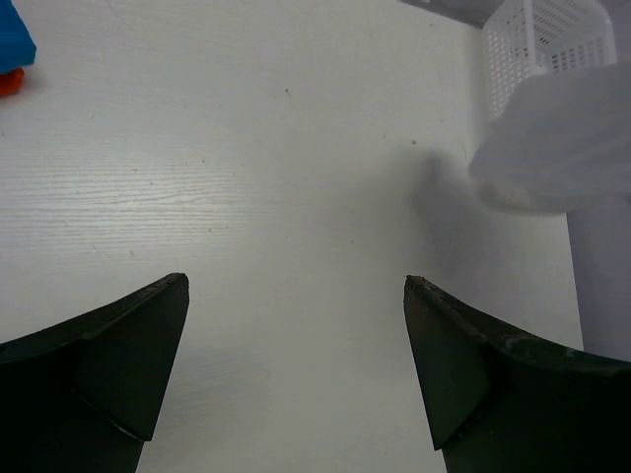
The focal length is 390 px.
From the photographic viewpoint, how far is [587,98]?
1.049 ft

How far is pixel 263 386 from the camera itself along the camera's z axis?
42.0 centimetres

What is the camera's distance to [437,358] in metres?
0.11

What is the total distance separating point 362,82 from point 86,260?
403mm

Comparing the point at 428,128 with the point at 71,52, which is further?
the point at 428,128

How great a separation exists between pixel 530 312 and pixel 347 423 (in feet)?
1.32

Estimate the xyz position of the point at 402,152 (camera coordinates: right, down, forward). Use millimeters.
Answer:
(135, -125, 551)

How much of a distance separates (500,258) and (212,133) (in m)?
0.50

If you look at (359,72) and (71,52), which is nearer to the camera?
(71,52)

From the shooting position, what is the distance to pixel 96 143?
0.36 metres

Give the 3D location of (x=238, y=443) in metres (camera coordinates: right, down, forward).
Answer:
(-0.073, 0.213, 0.401)

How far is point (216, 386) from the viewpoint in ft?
1.30

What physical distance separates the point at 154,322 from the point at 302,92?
0.42 metres

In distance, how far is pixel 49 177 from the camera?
342 millimetres

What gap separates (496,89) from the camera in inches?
24.54

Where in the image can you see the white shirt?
(552, 148)

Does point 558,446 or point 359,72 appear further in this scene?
point 359,72

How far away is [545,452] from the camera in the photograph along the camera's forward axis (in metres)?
0.06
